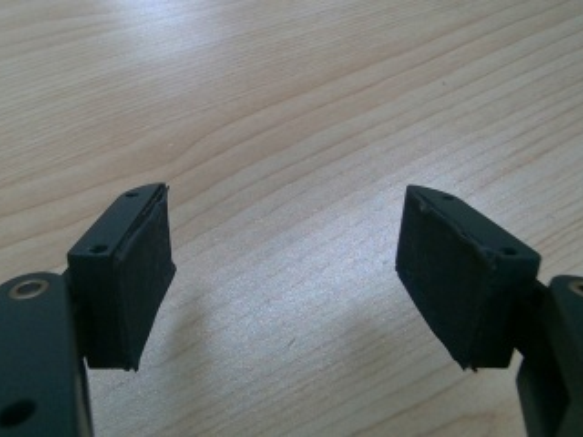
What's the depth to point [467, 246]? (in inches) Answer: 3.1
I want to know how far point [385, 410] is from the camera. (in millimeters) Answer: 111
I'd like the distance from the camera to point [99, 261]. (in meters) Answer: 0.068
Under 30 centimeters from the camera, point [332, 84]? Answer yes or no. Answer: yes
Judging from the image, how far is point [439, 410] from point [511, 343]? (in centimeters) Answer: 4.5
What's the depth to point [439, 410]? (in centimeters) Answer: 11.2
